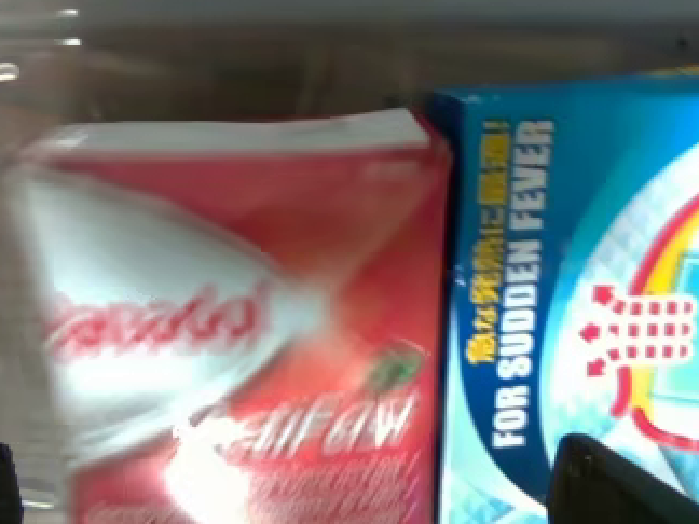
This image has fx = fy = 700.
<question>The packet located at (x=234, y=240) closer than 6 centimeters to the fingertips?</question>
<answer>yes</answer>
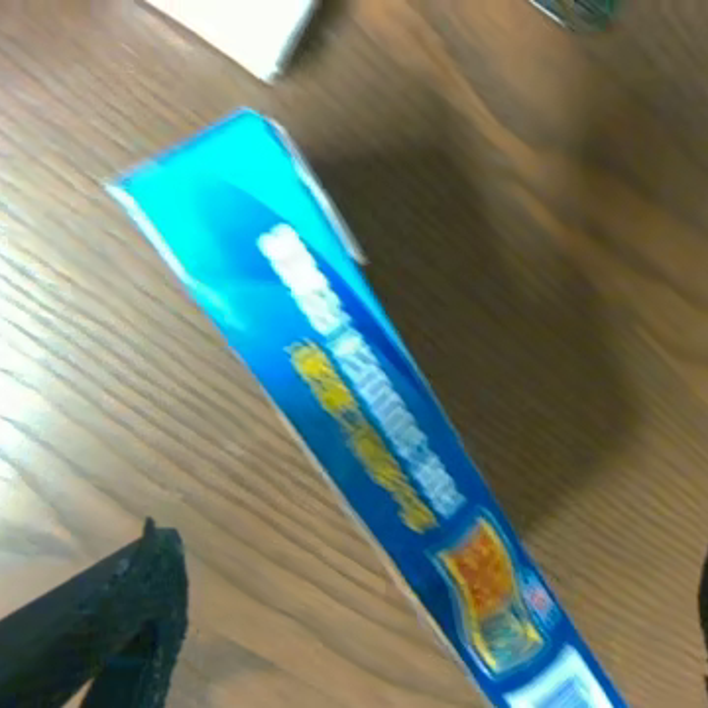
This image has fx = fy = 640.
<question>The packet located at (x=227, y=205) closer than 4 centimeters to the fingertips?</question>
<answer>no</answer>
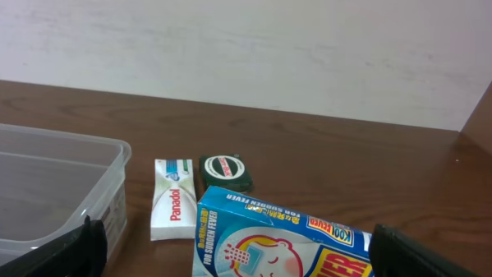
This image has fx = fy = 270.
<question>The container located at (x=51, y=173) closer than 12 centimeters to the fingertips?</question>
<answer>no</answer>
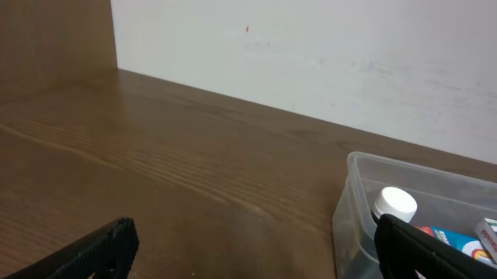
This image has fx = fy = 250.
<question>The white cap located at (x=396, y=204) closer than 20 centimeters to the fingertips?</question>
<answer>yes</answer>
